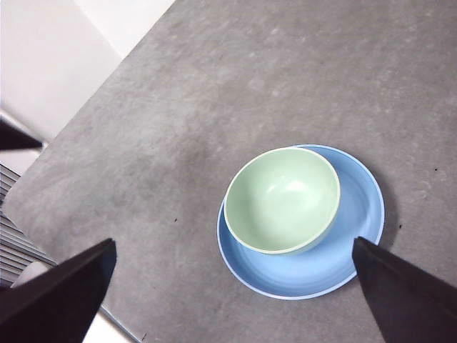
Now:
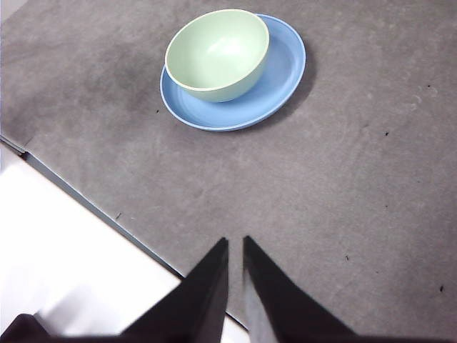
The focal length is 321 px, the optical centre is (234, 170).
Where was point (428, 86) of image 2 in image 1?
[437, 169]
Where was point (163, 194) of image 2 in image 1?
[185, 310]
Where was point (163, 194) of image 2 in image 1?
[185, 309]
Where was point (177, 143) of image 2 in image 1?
[195, 253]
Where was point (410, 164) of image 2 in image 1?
[432, 260]
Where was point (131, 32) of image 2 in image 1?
[150, 145]
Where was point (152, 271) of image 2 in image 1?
out of view
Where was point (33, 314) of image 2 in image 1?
out of view
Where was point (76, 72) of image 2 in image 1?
[105, 188]
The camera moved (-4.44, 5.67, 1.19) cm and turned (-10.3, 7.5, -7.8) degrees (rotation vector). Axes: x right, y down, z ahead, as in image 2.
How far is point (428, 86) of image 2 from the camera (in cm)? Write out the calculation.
Same point in image 1: (437, 169)
Lens distortion: small
Without the rotation = (437, 169) rotated by (10.3, -7.5, 7.8) degrees = (386, 136)
Shift in y = 136 − 86 = 50 px
Pixels from centre = 136 − 170 = -34 px
Depth = (focal length × move down − pixels from centre × move ahead) / shift = (321 × 5.67 − (-34) × 1.19) / 50 = (1820.07 − (-40.46)) / 50 = 1860.53 / 50 = 37.2 cm
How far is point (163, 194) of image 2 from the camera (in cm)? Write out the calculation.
Same point in image 1: (185, 310)
Lens distortion: small
Without the rotation = (185, 310) rotated by (10.3, -7.5, 7.8) degrees = (131, 239)
Shift in y = 239 − 194 = 45 px
Pixels from centre = 239 − 170 = 69 px
Depth = (focal length × move down − pixels from centre × move ahead) / shift = (321 × 5.67 − 69 × 1.19) / 45 = (1820.07 − 82.11) / 45 = 1737.96 / 45 = 38.6 cm
